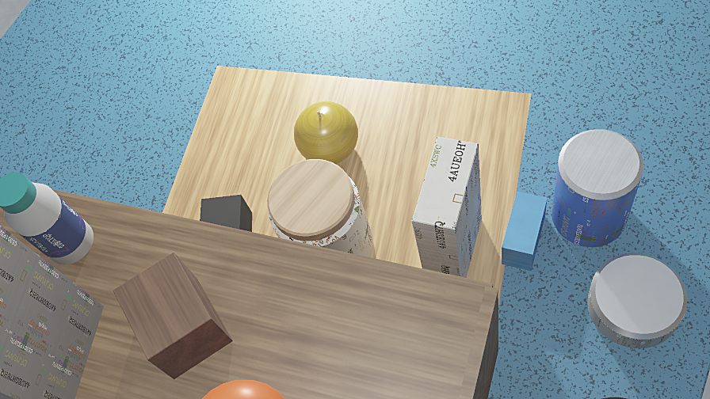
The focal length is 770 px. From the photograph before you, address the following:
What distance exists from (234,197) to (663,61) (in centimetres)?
49.9

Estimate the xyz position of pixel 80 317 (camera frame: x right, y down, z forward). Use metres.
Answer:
(-0.218, 0.094, 0.616)

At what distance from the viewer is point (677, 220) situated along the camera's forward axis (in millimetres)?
775

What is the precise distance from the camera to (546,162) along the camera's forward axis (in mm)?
830

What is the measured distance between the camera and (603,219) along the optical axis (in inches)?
28.28

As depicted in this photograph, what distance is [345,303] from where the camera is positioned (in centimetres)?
61.7

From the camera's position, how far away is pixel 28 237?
627 millimetres

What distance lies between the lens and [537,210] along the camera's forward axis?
0.760m

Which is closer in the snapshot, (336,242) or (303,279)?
(303,279)

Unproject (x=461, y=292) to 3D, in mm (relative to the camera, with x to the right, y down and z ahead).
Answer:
(83, 73, 605)

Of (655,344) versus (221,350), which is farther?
(655,344)

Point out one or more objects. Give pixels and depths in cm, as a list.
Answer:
- box (449, 208): 65.5 cm
- can (636, 300): 70.9 cm
- jar (319, 207): 71.7 cm
- block (172, 317): 57.6 cm

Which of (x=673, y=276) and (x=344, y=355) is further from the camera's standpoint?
(x=673, y=276)

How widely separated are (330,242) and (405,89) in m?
0.264

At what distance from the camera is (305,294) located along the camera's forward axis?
2.053 feet

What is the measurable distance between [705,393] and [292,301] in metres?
1.068

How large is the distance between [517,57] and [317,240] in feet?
1.158

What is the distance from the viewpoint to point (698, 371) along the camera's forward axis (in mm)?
704
